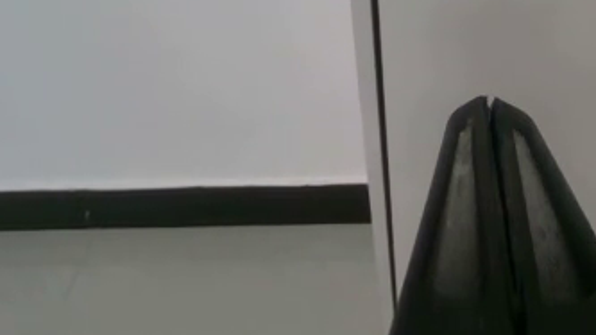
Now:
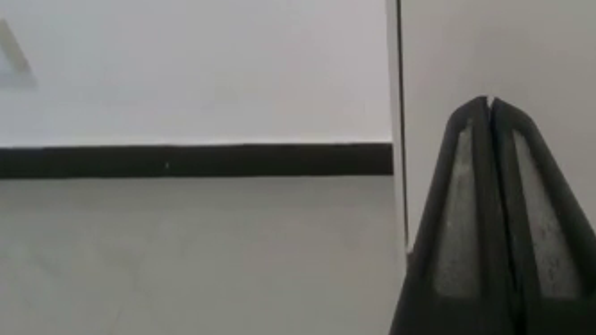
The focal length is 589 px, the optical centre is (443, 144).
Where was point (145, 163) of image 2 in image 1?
[55, 213]
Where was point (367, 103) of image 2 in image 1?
[343, 134]
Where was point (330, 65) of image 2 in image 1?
[289, 85]
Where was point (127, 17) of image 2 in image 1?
[0, 20]
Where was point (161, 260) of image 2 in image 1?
out of view
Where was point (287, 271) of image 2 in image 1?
out of view
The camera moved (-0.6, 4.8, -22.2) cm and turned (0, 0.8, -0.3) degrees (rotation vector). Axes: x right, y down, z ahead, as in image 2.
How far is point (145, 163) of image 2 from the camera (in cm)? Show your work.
Match in image 1: (55, 213)
Lens distortion: small
With the camera's turn undone = (55, 213) rotated by (0, -0.8, 0.3) degrees = (43, 212)
Shift in x = 43 - 145 = -102 px
Pixels from centre = 43 - 443 = -400 px
Depth = (focal length * move right - pixels from centre * move ahead) / shift = (589 * (-0.6) - (-400) * (-22.2)) / (-102) = (-353.4 - 8880) / (-102) = -9233.4 / (-102) = 90.5 cm
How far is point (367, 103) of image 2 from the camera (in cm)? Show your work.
Match in image 1: (343, 134)
Lens distortion: small
With the camera's turn undone = (343, 134) rotated by (0, -0.8, 0.3) degrees = (335, 133)
Shift in x = 335 - 367 = -32 px
Pixels from centre = 335 - 443 = -108 px
Depth = (focal length * move right - pixels from centre * move ahead) / shift = (589 * (-0.6) - (-108) * (-22.2)) / (-32) = (-353.4 - 2397.6) / (-32) = -2751 / (-32) = 86.0 cm
